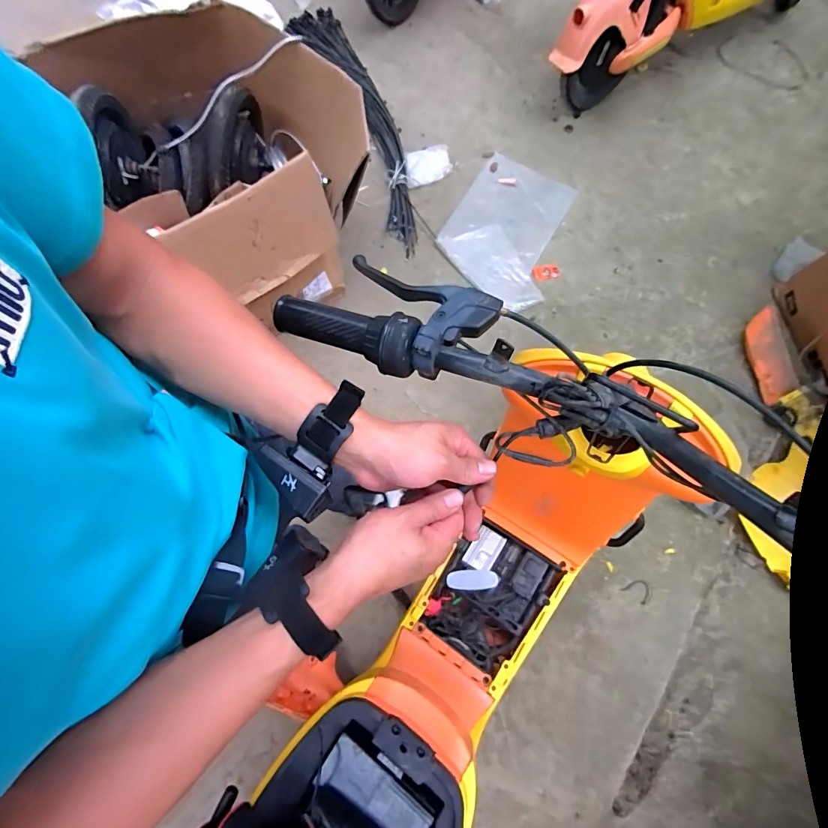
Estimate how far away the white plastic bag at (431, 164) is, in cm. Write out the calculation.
Edges: (406, 176), (452, 163)
Physical span ≈ 18.3 cm
Apparent span = √((452 − 406)² + (176 − 163)²) = 48 px
Focal length ≈ 430 px
Distance from the camera = focal length × physical span ÷ apparent span = 430 × 18.3 ÷ 48 = 163.9 cm
